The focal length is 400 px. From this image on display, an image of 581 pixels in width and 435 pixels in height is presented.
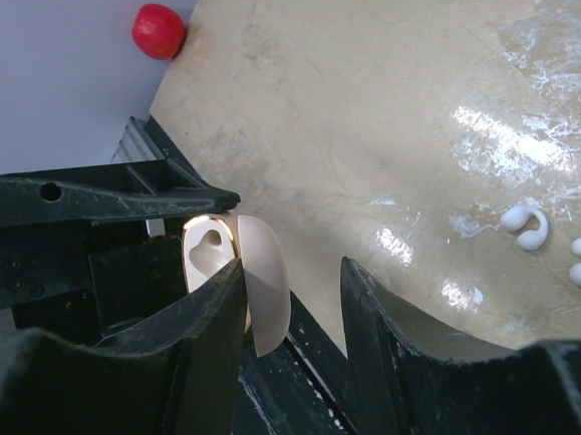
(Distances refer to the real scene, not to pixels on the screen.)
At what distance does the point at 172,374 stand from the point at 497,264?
24.4 cm

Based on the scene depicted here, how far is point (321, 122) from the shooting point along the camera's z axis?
380 mm

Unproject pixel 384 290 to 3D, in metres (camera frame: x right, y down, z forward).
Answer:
(0.026, 0.020, 0.107)

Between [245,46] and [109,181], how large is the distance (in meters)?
0.356

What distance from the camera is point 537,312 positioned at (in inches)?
9.06

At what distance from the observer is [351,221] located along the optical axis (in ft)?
1.103

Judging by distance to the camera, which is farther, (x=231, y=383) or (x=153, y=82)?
(x=153, y=82)

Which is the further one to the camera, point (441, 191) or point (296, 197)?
point (296, 197)

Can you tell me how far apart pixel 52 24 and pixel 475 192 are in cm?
60.7

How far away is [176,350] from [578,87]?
27.6cm

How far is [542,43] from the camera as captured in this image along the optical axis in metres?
0.252

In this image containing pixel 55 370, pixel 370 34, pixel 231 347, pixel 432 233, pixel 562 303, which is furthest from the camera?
pixel 370 34

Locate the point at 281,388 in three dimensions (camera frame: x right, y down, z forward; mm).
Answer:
(-8, 154, 355)

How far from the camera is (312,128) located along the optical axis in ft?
1.268

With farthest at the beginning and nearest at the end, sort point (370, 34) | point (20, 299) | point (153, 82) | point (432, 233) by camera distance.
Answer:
1. point (153, 82)
2. point (370, 34)
3. point (432, 233)
4. point (20, 299)

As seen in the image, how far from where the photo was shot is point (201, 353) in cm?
7.3

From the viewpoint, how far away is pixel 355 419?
0.963 feet

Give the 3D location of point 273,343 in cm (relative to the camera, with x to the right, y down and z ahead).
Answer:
(-0.6, 4.6, 14.5)

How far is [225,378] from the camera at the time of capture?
0.314 ft

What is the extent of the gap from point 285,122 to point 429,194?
0.609 ft

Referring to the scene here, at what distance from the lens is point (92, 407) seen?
42mm

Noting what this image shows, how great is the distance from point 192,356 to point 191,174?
0.457 feet

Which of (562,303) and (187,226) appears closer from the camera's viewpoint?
(187,226)
